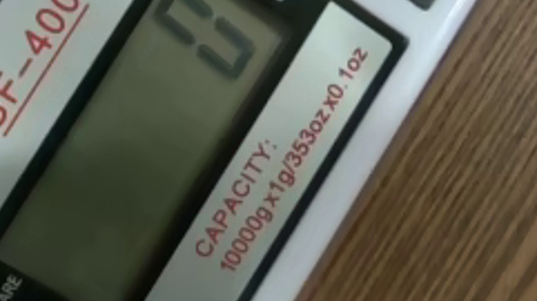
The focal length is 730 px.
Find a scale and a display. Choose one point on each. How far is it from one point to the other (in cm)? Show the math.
Scale: pixel (41, 72), depth ≈ 10.2 cm
Display: pixel (130, 170), depth ≈ 10.6 cm
Offset in the image plane ≈ 1.8 cm
Depth offset = 10.6 - 10.2 = 0.4 cm
Distance = √(offset in the image plane² + depth offset²) = √(1.8² + 0.4²) = 1.8 cm
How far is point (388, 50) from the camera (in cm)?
11.3
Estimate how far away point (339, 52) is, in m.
0.11
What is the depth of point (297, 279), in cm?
11.3
